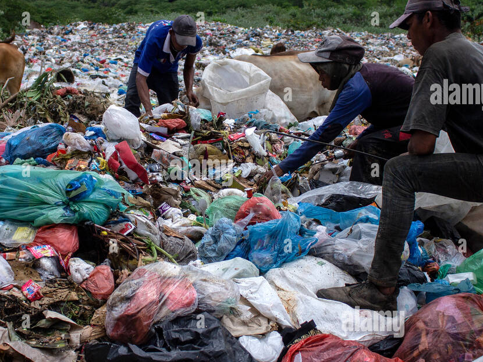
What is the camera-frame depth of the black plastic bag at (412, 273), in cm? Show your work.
Edge pixels: (397, 279), (427, 279)
Physical span across the line of sight: about 19.8 cm
Span in pixels = 427 - 397 = 30 px
Focal length: about 480 px
Distance = focal length * physical span / span in pixels = 480 * 19.8 / 30 = 316.8 cm
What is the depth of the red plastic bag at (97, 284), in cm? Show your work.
Edge pixels: (109, 266), (88, 291)
Physical span across the line of sight: about 19.7 cm
Span in pixels = sqrt((109 - 88)^2 + (291 - 266)^2) = 33 px
Distance = focal length * physical span / span in pixels = 480 * 19.7 / 33 = 286.5 cm
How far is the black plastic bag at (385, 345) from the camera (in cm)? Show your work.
Edge pixels: (368, 346), (399, 346)
Physical span across the line of sight: about 17.8 cm
Span in pixels = 399 - 368 = 31 px
Distance = focal length * physical span / span in pixels = 480 * 17.8 / 31 = 275.6 cm
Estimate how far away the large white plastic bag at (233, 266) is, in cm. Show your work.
Edge pixels: (202, 269), (255, 265)
Physical span across the line of sight: about 34.3 cm
Span in pixels = sqrt((255 - 202)^2 + (269 - 265)^2) = 53 px
Distance = focal length * physical span / span in pixels = 480 * 34.3 / 53 = 310.6 cm
